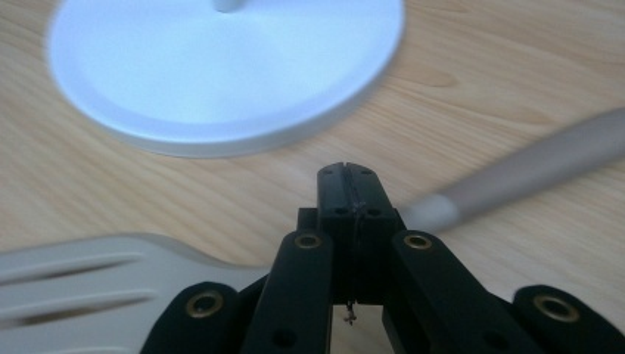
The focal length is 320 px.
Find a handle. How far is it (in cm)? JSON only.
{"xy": [531, 173], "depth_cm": 14.7}
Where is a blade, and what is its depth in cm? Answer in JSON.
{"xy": [89, 278], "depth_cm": 10.9}
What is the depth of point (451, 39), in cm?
19.3
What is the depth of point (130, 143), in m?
0.16
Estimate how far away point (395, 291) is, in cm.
7.4
